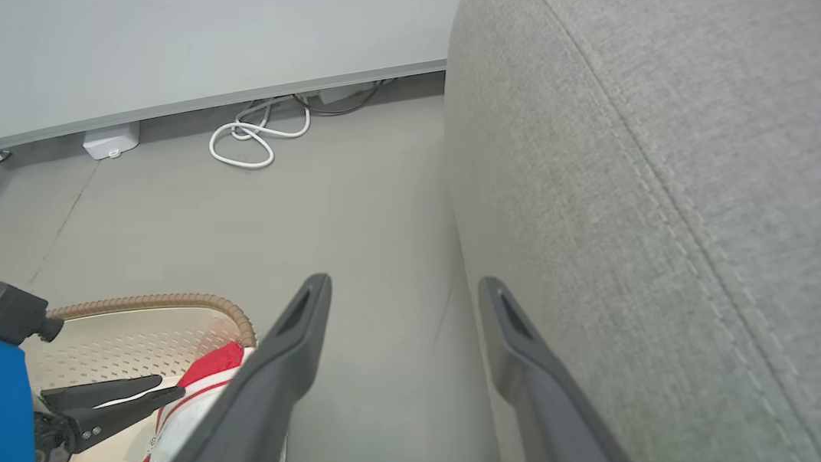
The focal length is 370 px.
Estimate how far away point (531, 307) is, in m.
0.173
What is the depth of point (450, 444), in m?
0.386
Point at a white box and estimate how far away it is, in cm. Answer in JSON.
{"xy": [111, 139], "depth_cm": 69.1}
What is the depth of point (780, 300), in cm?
9.1
